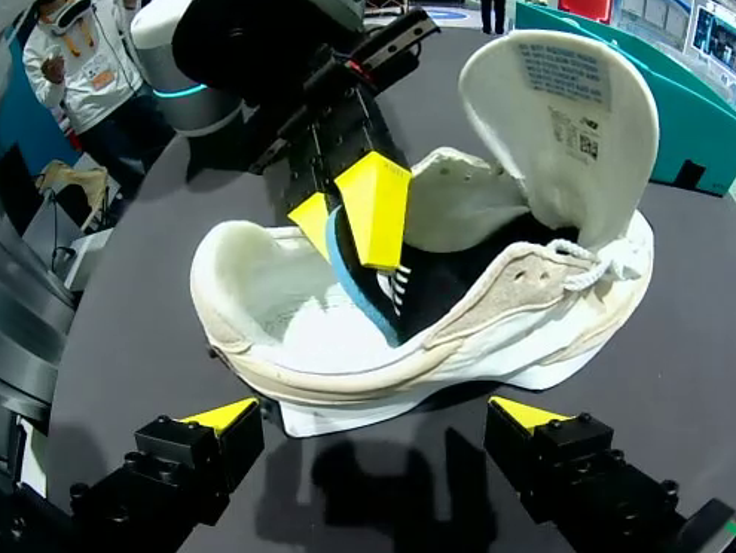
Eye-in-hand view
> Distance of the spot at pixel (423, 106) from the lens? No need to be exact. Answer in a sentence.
Its depth is about 37 cm.
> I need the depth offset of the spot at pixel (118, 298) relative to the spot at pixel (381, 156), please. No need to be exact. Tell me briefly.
Roughly 14 cm.
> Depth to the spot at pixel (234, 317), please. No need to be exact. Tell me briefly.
Somewhere near 10 cm.
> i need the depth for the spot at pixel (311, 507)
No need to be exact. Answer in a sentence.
The camera is 14 cm from the spot at pixel (311, 507).
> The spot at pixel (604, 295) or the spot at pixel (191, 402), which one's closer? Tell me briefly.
the spot at pixel (604, 295)
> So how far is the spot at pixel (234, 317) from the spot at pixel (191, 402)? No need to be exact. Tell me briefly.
Straight line: 14 cm.
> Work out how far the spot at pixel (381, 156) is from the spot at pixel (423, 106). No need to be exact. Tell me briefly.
Around 32 cm.
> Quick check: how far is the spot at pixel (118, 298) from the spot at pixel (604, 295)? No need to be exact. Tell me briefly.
About 41 cm apart.
